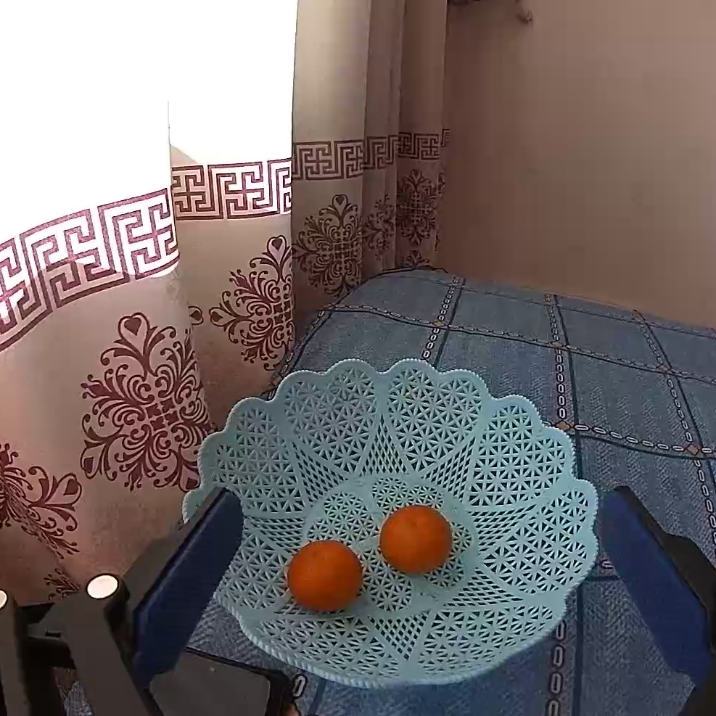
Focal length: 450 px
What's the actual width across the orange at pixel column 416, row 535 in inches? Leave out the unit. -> 1.5
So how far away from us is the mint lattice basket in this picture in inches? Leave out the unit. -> 11.7
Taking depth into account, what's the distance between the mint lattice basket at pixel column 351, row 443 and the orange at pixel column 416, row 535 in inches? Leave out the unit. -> 3.8
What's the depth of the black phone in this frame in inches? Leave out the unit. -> 5.8
